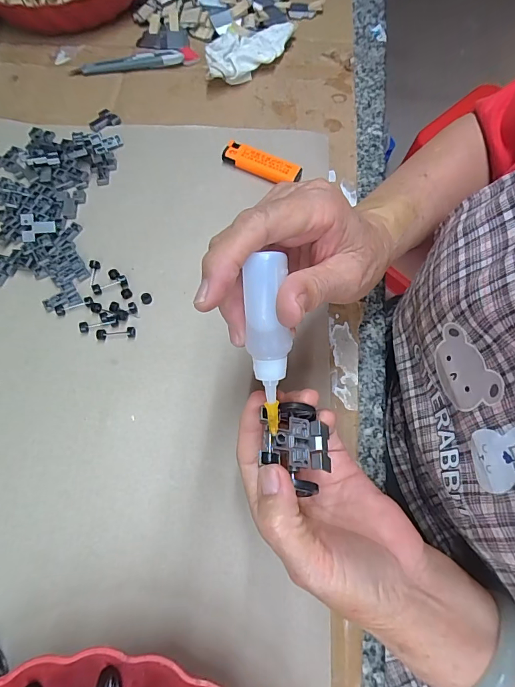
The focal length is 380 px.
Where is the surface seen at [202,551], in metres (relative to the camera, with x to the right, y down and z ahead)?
(-0.037, 0.141, 0.256)

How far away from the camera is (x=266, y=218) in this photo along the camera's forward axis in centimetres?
16.7

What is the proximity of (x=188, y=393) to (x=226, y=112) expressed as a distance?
0.321 metres

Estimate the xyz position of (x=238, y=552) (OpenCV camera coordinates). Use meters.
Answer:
(-0.013, 0.141, 0.256)

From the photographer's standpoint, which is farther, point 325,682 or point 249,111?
point 249,111

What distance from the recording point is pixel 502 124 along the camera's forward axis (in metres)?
0.287

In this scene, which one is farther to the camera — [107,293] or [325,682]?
[107,293]

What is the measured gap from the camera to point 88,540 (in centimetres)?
26.1

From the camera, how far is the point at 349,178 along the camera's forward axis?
1.273ft

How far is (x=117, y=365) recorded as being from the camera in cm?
31.0

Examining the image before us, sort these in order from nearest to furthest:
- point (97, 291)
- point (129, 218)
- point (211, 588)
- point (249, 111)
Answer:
1. point (211, 588)
2. point (97, 291)
3. point (129, 218)
4. point (249, 111)

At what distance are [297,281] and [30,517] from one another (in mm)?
251

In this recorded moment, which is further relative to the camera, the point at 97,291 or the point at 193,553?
the point at 97,291

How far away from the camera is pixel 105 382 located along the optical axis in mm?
305

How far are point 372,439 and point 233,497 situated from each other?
0.116 m

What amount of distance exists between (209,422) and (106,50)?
19.08 inches

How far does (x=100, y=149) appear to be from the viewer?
0.394 metres

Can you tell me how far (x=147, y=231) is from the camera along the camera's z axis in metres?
0.365

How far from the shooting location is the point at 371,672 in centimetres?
23.8

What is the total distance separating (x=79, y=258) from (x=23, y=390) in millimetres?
125

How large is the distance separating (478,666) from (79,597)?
233 mm

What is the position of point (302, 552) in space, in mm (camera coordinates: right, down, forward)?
(21, 98, 178)

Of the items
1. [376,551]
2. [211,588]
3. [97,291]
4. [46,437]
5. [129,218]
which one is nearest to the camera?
[376,551]
